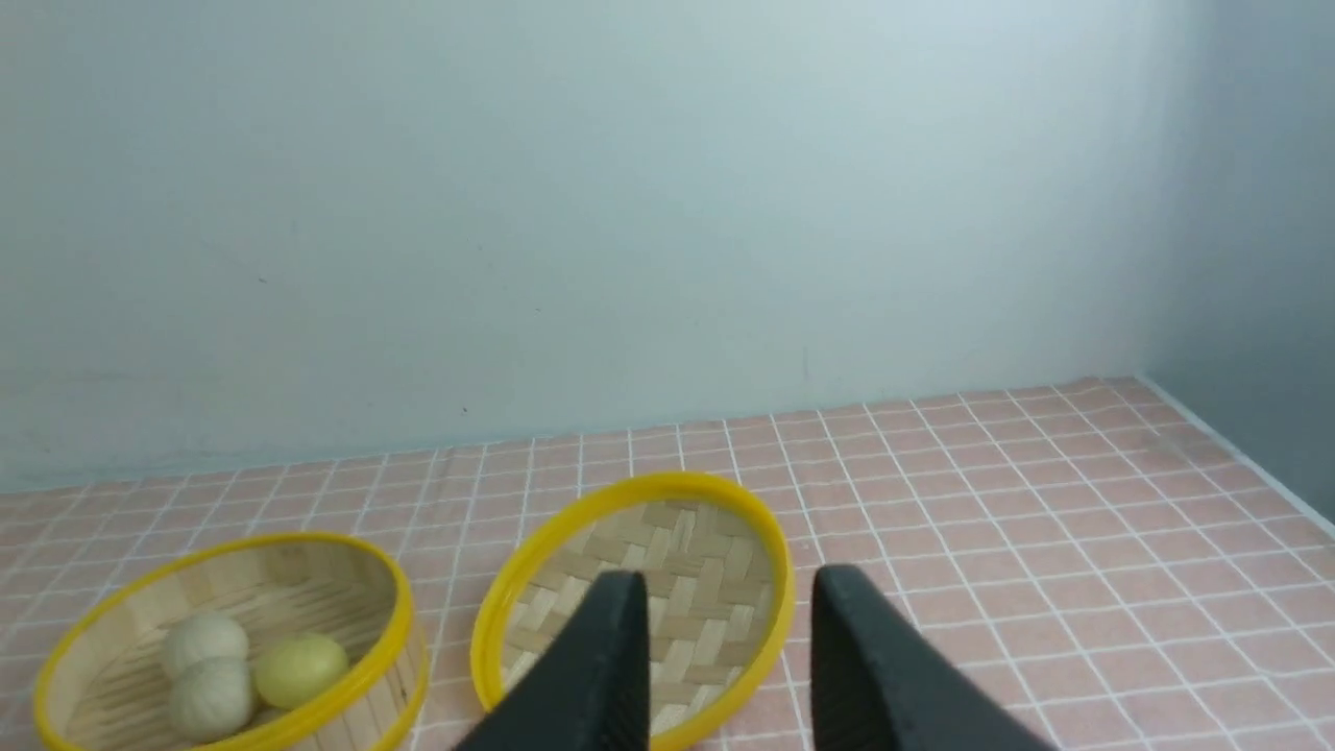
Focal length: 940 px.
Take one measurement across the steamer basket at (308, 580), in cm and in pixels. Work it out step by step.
Actual size ≈ 23.7 cm
Edges: (59, 642), (423, 642)
Size in the image = 423 - 59 = 364 px
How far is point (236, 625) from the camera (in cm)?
63.6
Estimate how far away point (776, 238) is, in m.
0.864
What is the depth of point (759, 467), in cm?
85.6
